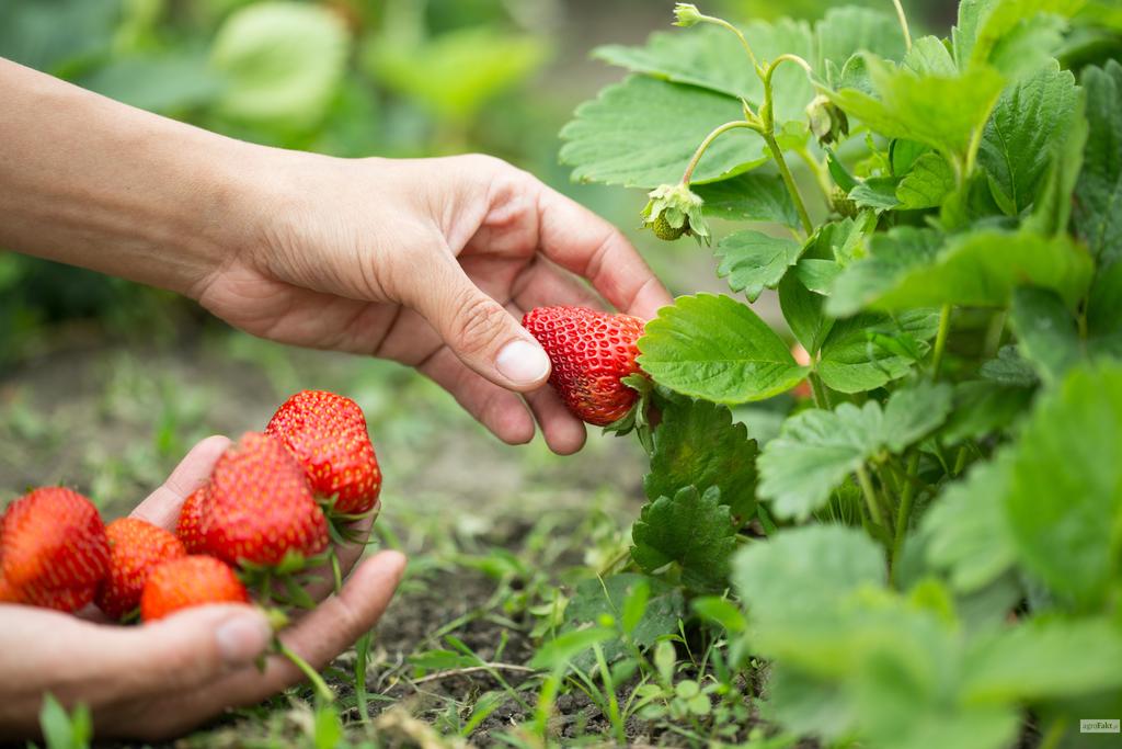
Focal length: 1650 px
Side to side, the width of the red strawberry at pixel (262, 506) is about 36 millimetres.
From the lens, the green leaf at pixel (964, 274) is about 475 millimetres away.
